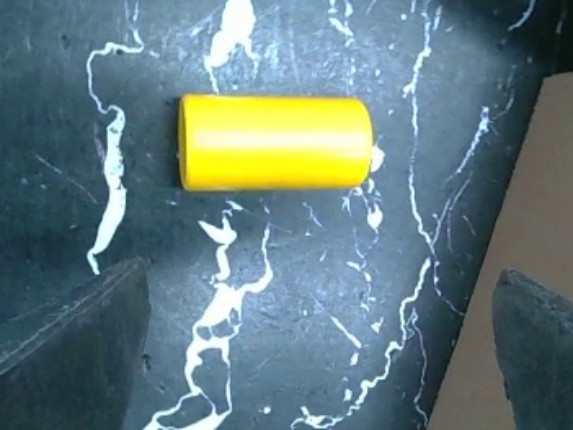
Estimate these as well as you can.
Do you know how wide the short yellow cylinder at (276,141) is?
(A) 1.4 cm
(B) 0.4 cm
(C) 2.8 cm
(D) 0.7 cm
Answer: (C) 2.8 cm
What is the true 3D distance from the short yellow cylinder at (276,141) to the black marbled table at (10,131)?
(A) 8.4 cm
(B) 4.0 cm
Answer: (A) 8.4 cm
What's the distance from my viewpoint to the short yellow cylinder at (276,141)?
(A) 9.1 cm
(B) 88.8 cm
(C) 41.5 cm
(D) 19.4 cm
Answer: (D) 19.4 cm
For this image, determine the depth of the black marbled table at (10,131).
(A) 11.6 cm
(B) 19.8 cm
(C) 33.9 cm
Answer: (B) 19.8 cm
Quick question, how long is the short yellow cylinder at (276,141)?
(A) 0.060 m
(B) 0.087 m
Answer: (A) 0.060 m
